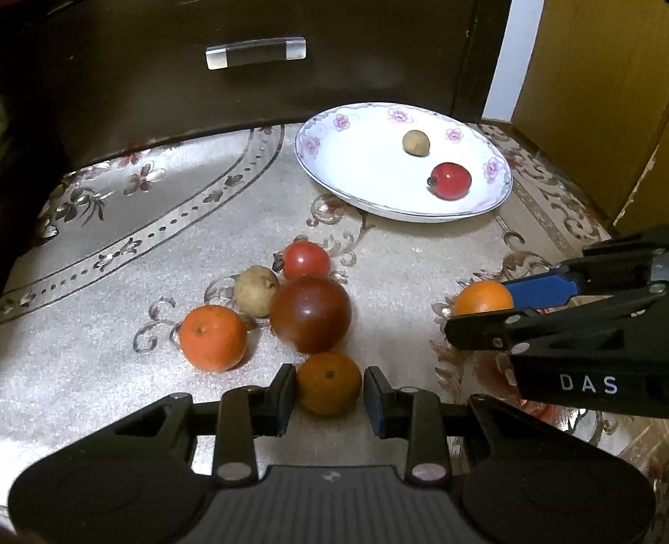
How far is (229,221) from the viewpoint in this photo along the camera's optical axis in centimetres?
23.6

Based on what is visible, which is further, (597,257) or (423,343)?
(423,343)

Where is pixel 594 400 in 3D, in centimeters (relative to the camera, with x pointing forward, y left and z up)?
(6.5, -7.2, -3.4)

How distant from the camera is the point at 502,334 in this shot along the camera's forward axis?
0.125 meters

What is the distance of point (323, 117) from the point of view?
0.928 feet

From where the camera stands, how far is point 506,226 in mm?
246

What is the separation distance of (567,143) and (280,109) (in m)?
0.729

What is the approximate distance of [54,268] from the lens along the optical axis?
0.197 metres

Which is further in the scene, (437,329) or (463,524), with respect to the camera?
(437,329)

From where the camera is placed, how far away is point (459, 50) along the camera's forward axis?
0.940 feet

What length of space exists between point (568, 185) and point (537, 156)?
133 mm

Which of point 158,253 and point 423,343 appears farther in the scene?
point 158,253

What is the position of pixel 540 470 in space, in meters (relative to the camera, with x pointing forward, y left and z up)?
(0.050, -0.044, -0.041)

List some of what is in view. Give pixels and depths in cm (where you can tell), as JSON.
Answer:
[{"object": "small tan fruit", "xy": [415, 143], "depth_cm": 27.8}, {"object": "flowered white plate", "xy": [359, 187]}, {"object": "clear handle", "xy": [255, 52]}, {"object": "red tomato", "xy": [306, 261], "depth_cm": 18.7}, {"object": "small dull orange", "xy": [328, 383], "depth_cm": 13.3}, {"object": "large dark tomato", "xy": [311, 314], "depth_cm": 15.1}]

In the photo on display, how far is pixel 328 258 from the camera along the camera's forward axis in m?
0.197

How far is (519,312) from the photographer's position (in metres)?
0.121

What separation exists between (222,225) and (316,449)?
0.553 ft

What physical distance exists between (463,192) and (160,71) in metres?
0.292
